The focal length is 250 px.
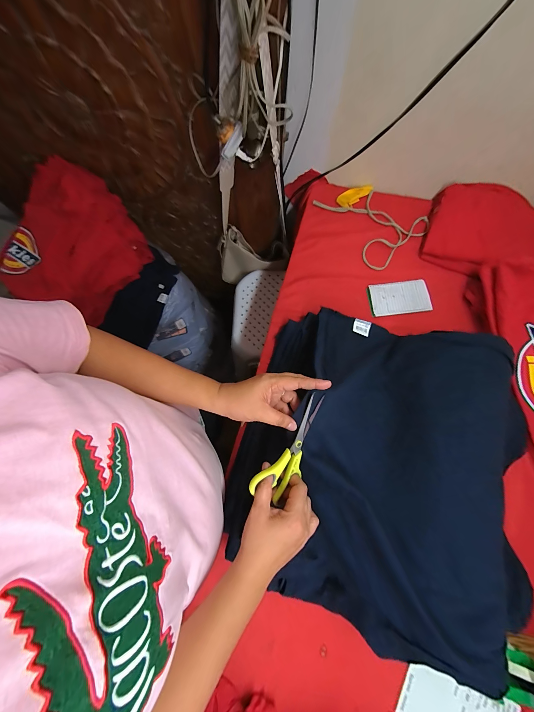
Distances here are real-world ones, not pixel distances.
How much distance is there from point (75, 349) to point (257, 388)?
0.766 ft

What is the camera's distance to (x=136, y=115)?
59.4 centimetres

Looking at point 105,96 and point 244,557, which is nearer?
point 244,557

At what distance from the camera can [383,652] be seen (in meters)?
0.366

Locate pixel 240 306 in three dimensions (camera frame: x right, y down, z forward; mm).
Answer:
(-92, -169, 858)

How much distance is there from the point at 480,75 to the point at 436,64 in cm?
8.8

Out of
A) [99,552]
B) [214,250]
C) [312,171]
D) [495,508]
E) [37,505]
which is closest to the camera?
[37,505]

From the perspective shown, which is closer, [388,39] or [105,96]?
[388,39]

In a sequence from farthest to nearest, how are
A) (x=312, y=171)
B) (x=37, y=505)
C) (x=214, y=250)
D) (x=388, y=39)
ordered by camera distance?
1. (x=214, y=250)
2. (x=312, y=171)
3. (x=388, y=39)
4. (x=37, y=505)

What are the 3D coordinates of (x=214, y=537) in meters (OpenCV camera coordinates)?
(-0.075, 0.258, 0.355)

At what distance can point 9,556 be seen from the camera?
0.479 ft

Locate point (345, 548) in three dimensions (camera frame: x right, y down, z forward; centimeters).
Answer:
(12.5, 30.5, 39.6)

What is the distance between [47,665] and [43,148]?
3.484 ft

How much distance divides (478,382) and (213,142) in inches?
30.60

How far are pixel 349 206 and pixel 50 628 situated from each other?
34.46 inches

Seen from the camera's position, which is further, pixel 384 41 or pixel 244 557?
pixel 384 41

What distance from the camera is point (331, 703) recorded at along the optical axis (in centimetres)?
41.8

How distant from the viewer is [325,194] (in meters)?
0.716

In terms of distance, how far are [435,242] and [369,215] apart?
0.616 ft

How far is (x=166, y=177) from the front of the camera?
73.9 centimetres

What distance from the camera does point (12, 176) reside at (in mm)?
768

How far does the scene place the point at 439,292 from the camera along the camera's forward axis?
617 mm

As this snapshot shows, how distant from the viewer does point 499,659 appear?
31.2 cm
